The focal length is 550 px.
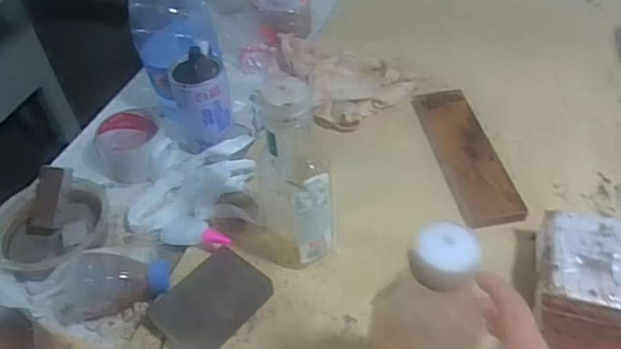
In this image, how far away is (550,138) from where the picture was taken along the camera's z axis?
67.2 centimetres

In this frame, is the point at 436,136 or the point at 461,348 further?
the point at 436,136

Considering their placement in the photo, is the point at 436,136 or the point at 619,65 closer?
the point at 436,136

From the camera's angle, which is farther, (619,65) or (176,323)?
(619,65)

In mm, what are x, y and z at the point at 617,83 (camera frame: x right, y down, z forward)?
(414, -122, 743)

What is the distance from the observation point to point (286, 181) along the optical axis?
1.578ft

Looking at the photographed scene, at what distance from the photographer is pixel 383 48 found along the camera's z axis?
33.41 inches

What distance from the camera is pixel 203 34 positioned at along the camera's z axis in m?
0.688

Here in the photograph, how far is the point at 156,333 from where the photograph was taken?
522 millimetres

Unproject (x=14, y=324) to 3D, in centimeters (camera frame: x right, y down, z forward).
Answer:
(-24.3, 12.3, 45.2)

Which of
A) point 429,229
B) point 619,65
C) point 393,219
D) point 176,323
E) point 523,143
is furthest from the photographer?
point 619,65

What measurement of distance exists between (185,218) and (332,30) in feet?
1.446

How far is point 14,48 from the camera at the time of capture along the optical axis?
1.606 metres

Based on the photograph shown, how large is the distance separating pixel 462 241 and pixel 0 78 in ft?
5.309

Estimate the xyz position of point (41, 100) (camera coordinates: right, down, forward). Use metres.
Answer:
(-0.874, -0.241, 1.790)

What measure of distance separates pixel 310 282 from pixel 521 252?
21.8 cm

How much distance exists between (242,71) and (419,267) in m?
0.562

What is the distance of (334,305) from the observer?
0.537 meters

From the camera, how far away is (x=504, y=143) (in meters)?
0.683

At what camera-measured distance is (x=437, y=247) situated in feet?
1.053

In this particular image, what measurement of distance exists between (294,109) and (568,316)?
0.275 m

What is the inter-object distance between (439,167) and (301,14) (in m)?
0.357

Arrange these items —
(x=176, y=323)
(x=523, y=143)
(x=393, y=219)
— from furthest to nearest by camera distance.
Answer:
(x=523, y=143) → (x=393, y=219) → (x=176, y=323)
